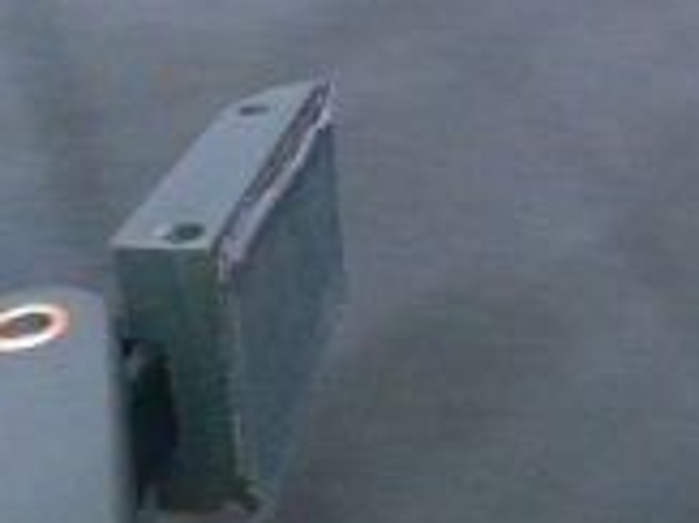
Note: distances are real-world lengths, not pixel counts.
> Kindly provide the distance between pixel 692,426 and pixel 190,87. A rough figure will do.
~4 inches.
> Depth to pixel 636,327, please. A rough figure will do.
~6 inches.
> Please report the distance between the lens and pixel 409,165. A rough figure will do.
~7 inches.
> does pixel 692,426 sit further than 3.1 inches away from the lens
Answer yes or no.
Yes.
> 15 inches — is pixel 529,199 closer than that to the camera? Answer yes or no.
Yes.
> what is distance of pixel 366,319 to the camera
A rough figure will do.
~6 inches.
> Report the depth value at pixel 366,109. A rough figure will do.
~7 inches.
> Kindly provide the distance between pixel 636,327 and pixel 366,319. A rough figure will do.
~2 inches.
